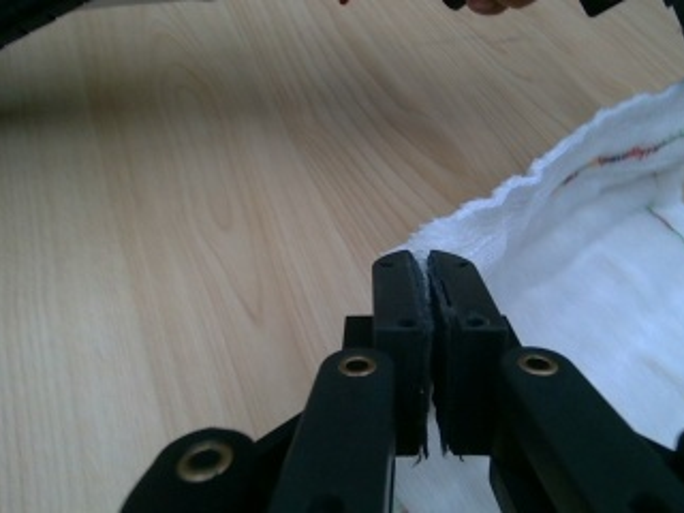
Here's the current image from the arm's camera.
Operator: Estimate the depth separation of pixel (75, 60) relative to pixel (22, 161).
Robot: 4.4 cm.
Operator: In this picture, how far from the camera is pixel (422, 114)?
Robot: 27.9 cm.
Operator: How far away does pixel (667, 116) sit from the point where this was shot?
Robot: 19.7 cm.
